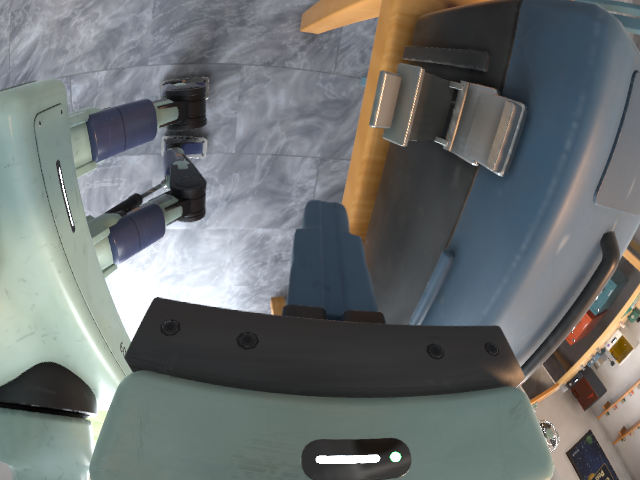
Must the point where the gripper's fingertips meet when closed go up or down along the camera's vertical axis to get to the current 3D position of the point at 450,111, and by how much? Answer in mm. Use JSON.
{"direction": "up", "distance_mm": 77}

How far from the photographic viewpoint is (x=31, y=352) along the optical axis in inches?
6.70

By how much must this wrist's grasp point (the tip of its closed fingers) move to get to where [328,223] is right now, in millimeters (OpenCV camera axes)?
(2, 1, -26)

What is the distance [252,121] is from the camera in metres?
0.910

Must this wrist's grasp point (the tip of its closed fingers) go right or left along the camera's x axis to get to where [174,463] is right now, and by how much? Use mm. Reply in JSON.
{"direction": "left", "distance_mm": 24}

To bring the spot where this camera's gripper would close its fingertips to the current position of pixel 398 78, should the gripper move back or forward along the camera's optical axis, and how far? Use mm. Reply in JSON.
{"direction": "back", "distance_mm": 32}

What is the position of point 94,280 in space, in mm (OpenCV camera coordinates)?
(-226, 41, 235)

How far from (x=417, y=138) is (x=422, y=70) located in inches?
1.81

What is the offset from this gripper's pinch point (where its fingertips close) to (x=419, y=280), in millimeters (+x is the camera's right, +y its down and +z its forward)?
(72, 38, 55)

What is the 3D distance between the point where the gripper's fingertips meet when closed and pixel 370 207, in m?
0.157

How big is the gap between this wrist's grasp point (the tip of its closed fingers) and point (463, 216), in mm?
85

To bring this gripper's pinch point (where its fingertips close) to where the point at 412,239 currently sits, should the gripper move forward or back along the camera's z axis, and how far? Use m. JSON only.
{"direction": "forward", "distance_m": 0.067}

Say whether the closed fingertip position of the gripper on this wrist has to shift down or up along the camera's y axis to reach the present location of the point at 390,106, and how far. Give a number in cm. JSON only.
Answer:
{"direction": "up", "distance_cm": 5.6}

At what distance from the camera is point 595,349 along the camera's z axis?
1362mm

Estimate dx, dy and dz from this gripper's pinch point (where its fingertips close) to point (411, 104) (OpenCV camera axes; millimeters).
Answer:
(41, -55, -31)

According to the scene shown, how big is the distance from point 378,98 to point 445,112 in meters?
0.063

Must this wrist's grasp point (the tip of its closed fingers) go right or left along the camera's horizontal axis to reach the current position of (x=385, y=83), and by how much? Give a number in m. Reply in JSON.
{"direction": "right", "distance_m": 0.028}

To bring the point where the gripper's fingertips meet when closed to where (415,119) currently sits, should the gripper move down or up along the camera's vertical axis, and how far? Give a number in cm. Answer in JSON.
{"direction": "up", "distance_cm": 5.7}

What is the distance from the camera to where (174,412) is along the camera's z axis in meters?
0.041

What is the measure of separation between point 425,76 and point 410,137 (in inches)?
1.38
